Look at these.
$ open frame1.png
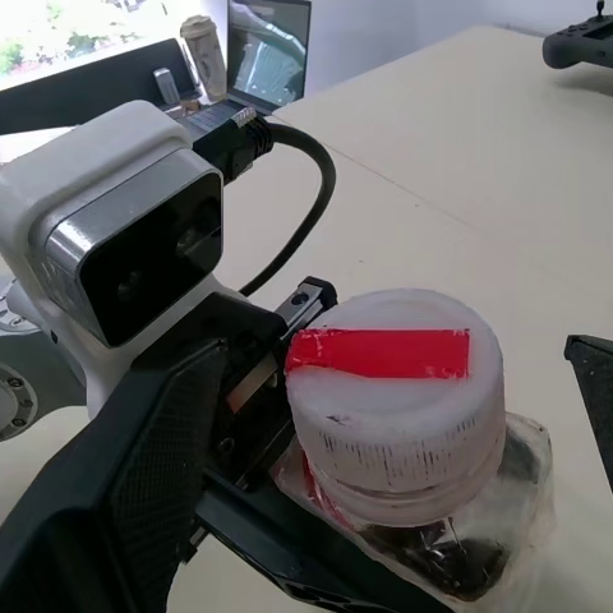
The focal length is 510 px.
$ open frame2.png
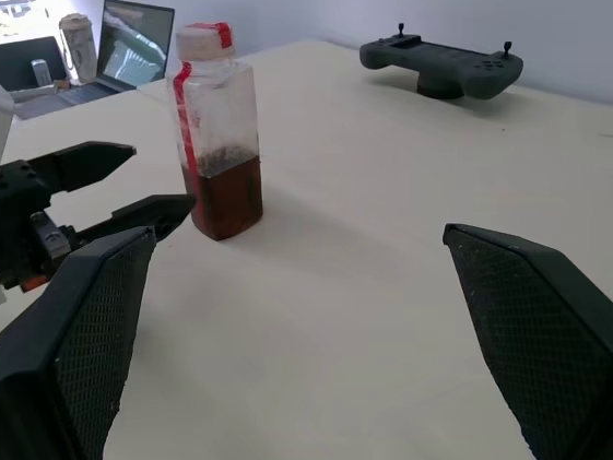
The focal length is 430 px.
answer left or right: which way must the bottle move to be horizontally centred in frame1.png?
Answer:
left
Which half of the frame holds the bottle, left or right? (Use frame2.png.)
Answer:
left
